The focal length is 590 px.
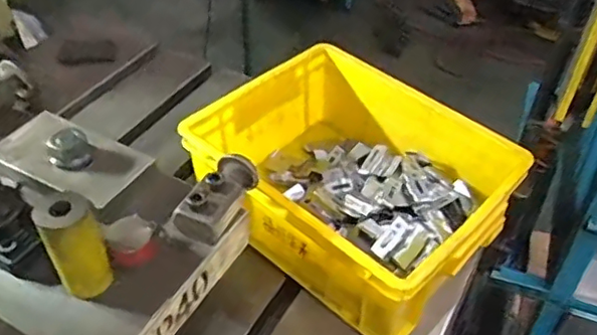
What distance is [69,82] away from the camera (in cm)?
102.6

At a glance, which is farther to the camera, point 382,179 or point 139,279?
point 382,179

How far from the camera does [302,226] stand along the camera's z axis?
2.001 feet

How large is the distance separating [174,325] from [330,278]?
0.600ft

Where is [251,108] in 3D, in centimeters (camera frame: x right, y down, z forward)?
(-5.9, -7.6, 77.6)

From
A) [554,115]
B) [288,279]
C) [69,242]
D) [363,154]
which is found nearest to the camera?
[69,242]

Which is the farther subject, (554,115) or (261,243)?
(554,115)

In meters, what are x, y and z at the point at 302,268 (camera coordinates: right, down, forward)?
(0.005, 0.115, 0.680)

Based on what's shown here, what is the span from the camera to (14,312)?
519 millimetres

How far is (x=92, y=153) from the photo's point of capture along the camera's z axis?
2.075ft

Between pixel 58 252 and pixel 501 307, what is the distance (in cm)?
141.6

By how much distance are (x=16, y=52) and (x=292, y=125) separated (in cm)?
47.1

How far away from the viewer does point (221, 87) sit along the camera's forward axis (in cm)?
101.6

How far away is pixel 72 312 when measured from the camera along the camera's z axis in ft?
1.705

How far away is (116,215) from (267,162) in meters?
0.263

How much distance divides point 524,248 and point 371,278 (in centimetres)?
92.8

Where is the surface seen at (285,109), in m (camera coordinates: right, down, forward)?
(-0.016, -0.081, 0.829)

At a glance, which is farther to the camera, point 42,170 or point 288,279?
point 288,279

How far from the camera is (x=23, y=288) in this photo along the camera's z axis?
0.537m

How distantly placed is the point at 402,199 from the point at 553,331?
21.86 inches

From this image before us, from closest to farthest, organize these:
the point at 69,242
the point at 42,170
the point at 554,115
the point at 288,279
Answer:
the point at 69,242 → the point at 42,170 → the point at 288,279 → the point at 554,115

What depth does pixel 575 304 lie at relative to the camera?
3.319 ft

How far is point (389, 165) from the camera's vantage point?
75.8cm
